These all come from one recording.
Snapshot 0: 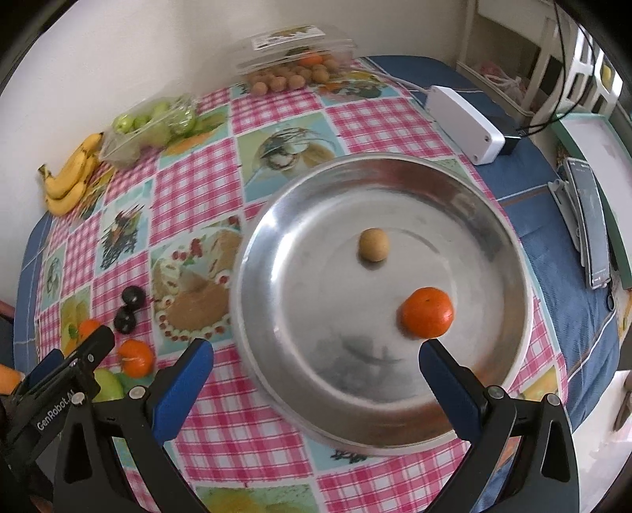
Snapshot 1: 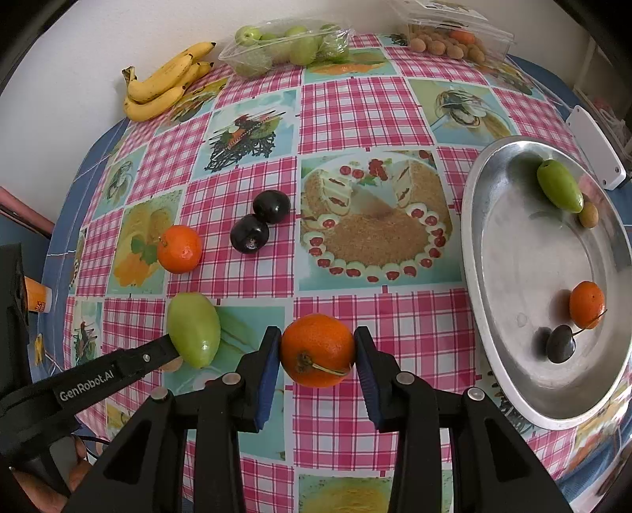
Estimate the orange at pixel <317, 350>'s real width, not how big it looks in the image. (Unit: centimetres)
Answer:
~3.3 centimetres
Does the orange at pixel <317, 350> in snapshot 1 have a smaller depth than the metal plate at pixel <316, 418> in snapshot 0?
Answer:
yes
